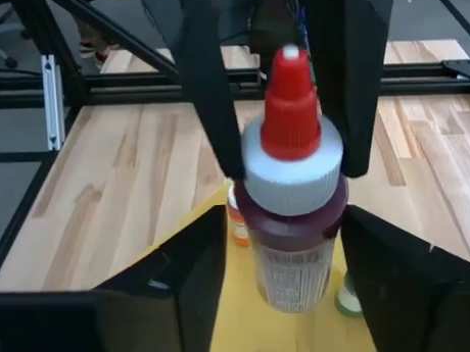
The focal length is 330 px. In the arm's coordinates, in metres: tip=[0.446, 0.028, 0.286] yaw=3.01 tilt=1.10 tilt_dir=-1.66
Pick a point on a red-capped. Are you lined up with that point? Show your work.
Red-capped: pixel (291, 123)
Going straight down, the gripper lands at: (290, 223)
Error right in the picture ≈ 0.000 m
Error up in the picture ≈ -0.005 m (as if seen from straight overhead; perspective puts the point's pixel above the landing spot)
Picture right, in the arm's axes = (cos(yaw), sin(yaw)) = (cos(3.01), sin(3.01)) = (-0.991, 0.131)
Picture up, in the arm's axes = (-sin(yaw), cos(yaw)) = (-0.131, -0.991)
Move = error right * picture right + error up * picture up = 0.000 * (-0.991, 0.131) + (-0.005) * (-0.131, -0.991) = (0.001, 0.005) m
Target = tip + move = (0.446, 0.028) + (0.001, 0.005) = (0.447, 0.033) m
Length of the move = sqrt(0.001^2 + 0.005^2) = 0.005 m
Lined up (within 0.02 m)? 0.005 < 0.02, so yes
